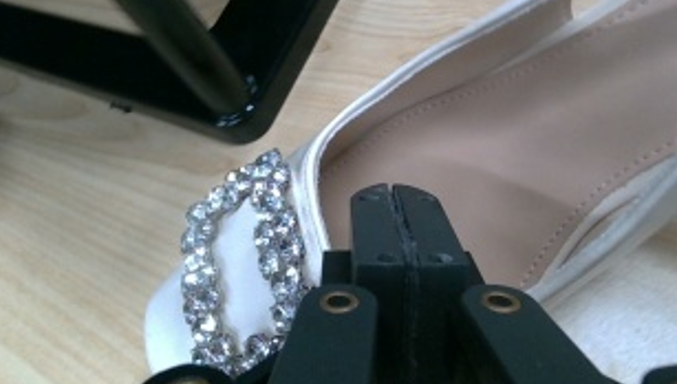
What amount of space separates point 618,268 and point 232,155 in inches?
5.13

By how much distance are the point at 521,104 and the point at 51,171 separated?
187 mm

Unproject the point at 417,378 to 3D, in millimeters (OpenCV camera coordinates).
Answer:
(14, 32, 81)

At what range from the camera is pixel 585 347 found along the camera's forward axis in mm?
121

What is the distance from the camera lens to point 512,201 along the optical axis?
0.140 meters

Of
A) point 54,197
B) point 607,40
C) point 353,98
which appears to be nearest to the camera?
point 607,40

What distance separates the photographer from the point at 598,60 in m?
0.146

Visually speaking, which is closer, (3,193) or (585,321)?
(585,321)

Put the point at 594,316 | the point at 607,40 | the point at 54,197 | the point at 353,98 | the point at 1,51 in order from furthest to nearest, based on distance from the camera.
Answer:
the point at 1,51, the point at 54,197, the point at 353,98, the point at 607,40, the point at 594,316

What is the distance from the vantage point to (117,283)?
0.171m

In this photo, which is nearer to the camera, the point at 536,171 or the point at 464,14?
the point at 536,171

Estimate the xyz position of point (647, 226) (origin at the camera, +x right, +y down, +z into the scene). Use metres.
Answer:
(0.079, 0.009, 0.120)

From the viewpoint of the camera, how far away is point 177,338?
0.150 meters

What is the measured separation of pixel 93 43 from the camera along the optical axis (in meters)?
0.209

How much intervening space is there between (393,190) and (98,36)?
0.538 ft

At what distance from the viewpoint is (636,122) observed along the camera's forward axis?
13.5cm

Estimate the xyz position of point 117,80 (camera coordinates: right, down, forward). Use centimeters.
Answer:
(-8.9, -4.5, 19.6)

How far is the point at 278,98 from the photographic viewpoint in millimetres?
178

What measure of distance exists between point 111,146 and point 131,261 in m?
0.053

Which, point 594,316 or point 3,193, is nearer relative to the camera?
point 594,316

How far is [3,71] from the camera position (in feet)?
0.786

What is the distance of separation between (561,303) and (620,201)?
0.104 feet

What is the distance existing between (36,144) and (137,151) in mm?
56
